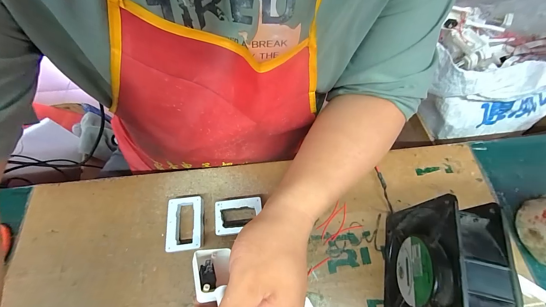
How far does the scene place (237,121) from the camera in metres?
0.240

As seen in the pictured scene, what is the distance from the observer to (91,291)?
26.0cm

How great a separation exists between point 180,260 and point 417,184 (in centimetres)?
31.8

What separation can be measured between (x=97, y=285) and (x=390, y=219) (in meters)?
0.351

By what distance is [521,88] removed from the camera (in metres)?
0.376

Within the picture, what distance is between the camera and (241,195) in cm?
30.7

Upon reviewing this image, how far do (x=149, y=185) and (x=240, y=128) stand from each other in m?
0.165

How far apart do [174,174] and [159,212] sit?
5.3 cm

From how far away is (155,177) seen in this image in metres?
0.318

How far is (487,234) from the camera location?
18.5 cm

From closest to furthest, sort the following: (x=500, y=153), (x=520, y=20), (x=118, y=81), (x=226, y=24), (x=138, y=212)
1. (x=226, y=24)
2. (x=118, y=81)
3. (x=138, y=212)
4. (x=500, y=153)
5. (x=520, y=20)

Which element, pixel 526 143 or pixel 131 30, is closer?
pixel 131 30

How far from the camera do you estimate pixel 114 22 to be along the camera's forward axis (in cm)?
18.8

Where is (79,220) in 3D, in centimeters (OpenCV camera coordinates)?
(-24.3, 8.4, 29.3)

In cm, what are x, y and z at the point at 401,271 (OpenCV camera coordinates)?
(13.0, 11.8, 23.5)

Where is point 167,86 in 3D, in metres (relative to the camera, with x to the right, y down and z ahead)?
(-0.108, -0.068, 0.238)

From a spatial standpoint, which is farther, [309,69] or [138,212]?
[138,212]

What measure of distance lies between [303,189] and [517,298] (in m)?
0.162

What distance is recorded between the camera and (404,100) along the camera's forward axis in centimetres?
28.3

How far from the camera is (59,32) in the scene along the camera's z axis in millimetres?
191

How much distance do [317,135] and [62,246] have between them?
336 mm

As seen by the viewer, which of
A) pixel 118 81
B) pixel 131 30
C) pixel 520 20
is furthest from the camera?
pixel 520 20

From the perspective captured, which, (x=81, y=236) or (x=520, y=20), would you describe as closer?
(x=81, y=236)
